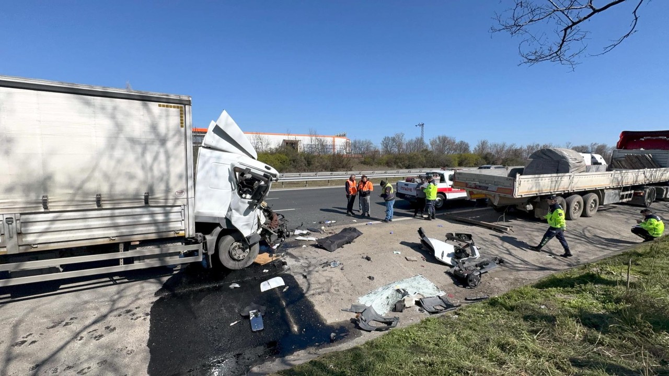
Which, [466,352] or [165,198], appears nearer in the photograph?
[466,352]

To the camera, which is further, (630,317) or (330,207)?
(330,207)

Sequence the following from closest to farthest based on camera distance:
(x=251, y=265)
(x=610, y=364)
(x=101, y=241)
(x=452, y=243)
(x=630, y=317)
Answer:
1. (x=610, y=364)
2. (x=630, y=317)
3. (x=101, y=241)
4. (x=251, y=265)
5. (x=452, y=243)

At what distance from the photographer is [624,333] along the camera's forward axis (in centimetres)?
329

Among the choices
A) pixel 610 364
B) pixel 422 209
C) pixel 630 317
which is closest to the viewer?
pixel 610 364

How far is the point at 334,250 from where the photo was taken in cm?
705

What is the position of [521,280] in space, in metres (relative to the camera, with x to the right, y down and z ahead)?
(3.58, 1.77, 5.74)

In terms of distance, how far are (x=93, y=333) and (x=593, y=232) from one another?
12.2 metres

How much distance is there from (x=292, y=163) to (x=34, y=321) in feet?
84.5

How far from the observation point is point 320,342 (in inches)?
152

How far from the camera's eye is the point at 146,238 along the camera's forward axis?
4.79 m

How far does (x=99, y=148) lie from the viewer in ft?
14.4

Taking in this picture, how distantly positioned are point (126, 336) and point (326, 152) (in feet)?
101

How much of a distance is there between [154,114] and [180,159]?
764 mm

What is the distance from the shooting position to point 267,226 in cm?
644

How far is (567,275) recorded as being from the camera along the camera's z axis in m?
5.45

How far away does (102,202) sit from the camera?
174 inches

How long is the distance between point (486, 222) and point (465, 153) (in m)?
37.6

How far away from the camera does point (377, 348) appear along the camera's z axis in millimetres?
3441

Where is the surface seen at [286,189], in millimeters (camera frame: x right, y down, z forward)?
(-3139, 119, 19516)

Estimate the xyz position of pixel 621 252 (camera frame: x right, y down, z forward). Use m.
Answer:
(6.80, 1.53, 7.12)

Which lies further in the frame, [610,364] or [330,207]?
[330,207]

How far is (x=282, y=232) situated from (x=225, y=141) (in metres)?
2.42
